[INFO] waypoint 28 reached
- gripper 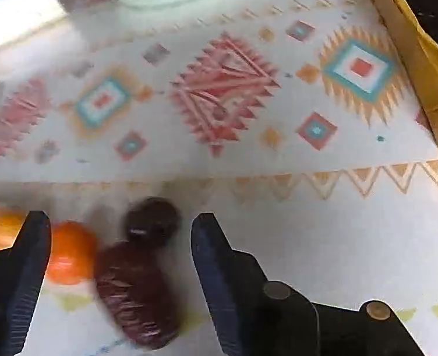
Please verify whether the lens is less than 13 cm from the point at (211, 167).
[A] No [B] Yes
A
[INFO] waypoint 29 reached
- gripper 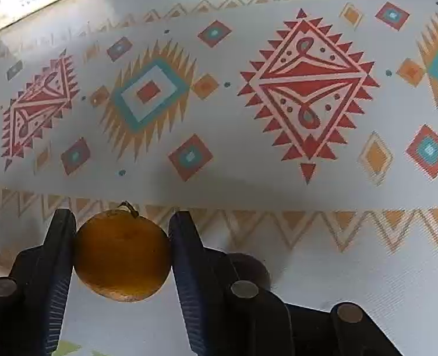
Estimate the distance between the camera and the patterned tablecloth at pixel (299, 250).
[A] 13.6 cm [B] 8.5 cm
A
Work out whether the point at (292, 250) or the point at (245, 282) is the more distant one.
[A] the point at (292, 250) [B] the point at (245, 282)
A
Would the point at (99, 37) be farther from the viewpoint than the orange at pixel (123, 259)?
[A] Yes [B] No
A
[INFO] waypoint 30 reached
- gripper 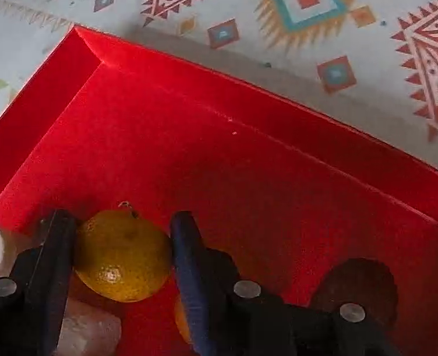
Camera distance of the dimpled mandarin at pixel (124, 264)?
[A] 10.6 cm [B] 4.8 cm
A
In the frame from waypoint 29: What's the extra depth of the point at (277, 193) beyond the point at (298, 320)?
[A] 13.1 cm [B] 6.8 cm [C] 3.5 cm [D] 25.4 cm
B
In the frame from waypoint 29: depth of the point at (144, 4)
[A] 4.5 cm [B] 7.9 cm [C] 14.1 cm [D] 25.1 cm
D
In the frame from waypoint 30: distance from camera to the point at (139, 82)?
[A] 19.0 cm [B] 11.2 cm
A
